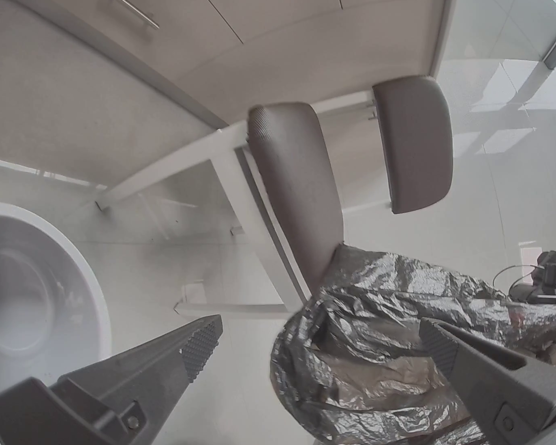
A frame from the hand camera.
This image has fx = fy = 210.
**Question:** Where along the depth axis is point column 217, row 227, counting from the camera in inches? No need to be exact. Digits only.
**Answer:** 30

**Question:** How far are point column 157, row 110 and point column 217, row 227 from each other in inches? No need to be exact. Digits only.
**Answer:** 17

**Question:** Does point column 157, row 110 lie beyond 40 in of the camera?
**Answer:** no

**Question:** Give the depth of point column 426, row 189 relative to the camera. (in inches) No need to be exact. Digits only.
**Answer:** 20

